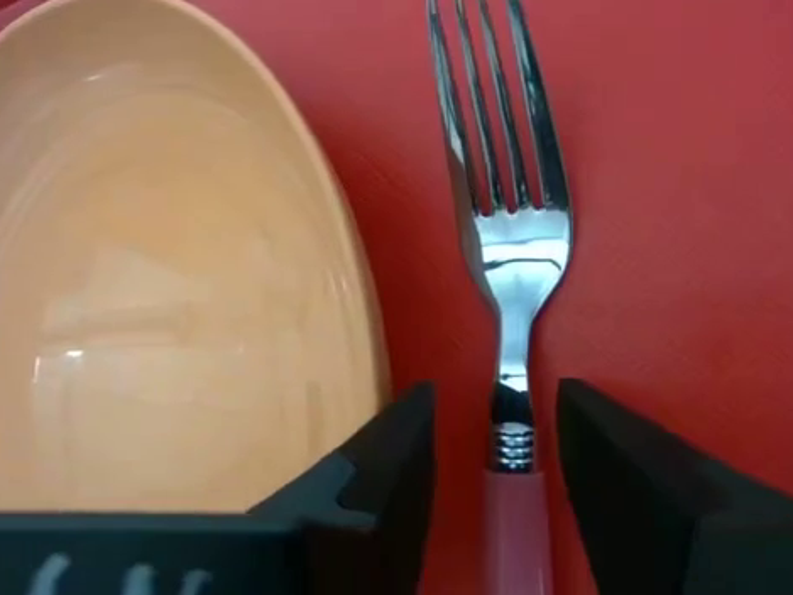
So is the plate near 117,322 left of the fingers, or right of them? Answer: left
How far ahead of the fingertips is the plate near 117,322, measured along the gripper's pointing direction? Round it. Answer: 3 inches
